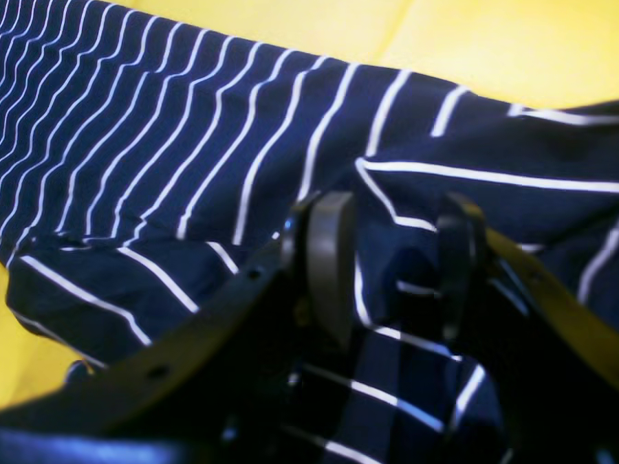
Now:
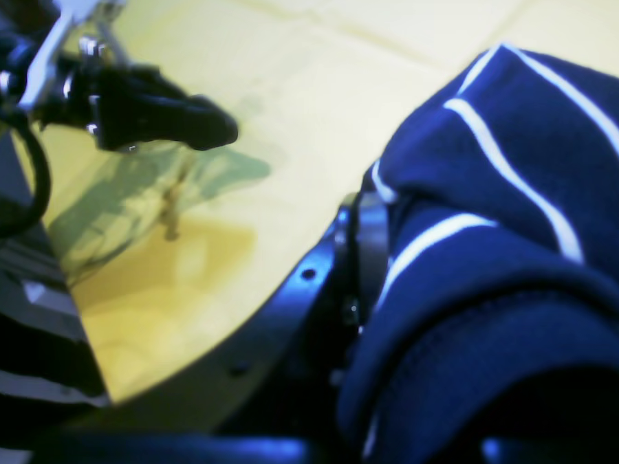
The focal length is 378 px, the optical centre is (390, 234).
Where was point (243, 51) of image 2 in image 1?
out of view
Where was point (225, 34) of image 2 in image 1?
out of view
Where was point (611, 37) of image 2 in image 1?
out of view
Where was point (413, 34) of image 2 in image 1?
out of view
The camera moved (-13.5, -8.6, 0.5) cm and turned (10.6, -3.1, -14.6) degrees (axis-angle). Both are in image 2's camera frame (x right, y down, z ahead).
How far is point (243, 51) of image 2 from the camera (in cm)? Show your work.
Same point in image 1: out of view, so can't triangulate
Estimated depth: about 45.0 cm
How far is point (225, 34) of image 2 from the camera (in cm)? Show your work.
Same point in image 1: out of view, so can't triangulate
Estimated depth: about 47.9 cm
